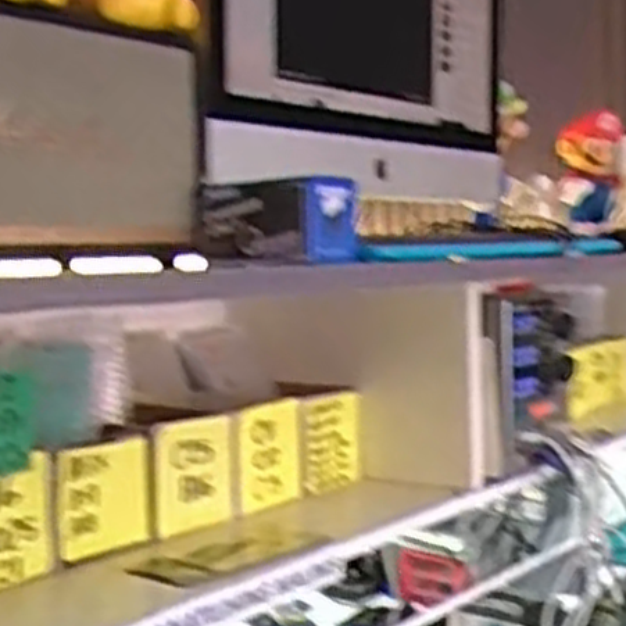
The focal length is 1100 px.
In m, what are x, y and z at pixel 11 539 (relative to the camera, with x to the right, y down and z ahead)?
(-0.208, 0.156, 0.754)

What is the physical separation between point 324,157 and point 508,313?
234 millimetres

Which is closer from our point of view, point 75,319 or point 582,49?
point 75,319

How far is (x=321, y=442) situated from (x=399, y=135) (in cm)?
34.2

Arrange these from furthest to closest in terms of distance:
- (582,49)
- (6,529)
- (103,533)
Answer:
(582,49)
(103,533)
(6,529)

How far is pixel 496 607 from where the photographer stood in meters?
1.46

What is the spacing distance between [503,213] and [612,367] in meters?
0.33

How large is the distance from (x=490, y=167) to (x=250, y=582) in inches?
27.66

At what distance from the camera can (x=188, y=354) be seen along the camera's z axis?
1115mm

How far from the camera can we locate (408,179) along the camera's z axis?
1182mm

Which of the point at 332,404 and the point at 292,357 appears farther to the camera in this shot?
the point at 292,357

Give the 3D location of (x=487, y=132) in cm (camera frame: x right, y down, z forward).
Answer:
(20.8, -21.4, 130.8)

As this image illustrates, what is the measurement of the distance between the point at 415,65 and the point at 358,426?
0.40 metres

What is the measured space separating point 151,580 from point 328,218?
0.990 feet

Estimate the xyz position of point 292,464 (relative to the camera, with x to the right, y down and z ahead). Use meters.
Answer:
(-0.019, 0.139, 1.007)

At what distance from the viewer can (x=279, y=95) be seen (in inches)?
39.56

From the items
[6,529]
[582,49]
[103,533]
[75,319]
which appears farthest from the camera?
[582,49]

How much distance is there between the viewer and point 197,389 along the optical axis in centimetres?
112.3

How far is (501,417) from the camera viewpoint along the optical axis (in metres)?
1.03

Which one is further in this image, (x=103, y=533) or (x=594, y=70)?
(x=594, y=70)

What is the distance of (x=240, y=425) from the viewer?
0.95 m

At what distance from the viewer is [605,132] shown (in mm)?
1571

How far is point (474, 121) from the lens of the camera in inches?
50.32
